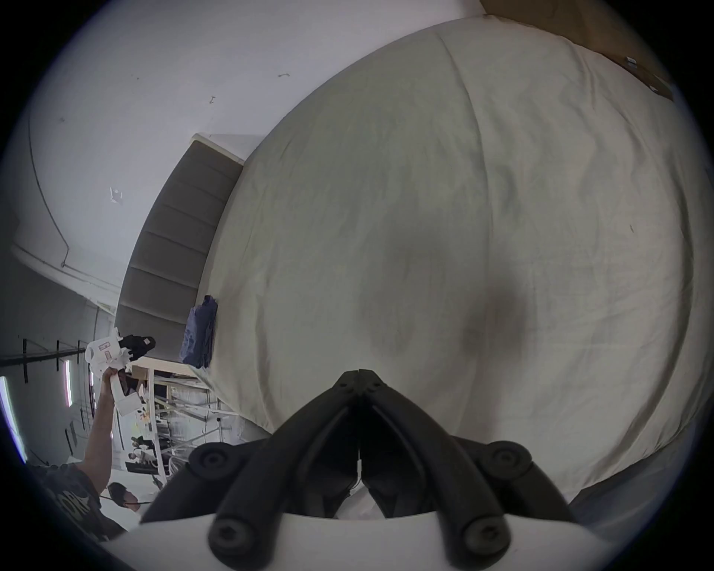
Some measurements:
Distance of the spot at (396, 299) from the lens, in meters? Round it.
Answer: 0.17 meters, roughly.
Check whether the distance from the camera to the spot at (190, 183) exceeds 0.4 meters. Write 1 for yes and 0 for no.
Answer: 1
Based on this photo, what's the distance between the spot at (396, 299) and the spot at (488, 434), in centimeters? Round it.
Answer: That's roughly 13 centimeters.
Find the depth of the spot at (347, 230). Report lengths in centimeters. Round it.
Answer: About 24 centimeters from the camera.
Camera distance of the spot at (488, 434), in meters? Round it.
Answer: The spot at (488, 434) sits about 0.10 meters away.
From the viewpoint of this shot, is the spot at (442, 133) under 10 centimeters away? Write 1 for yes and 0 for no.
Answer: 0
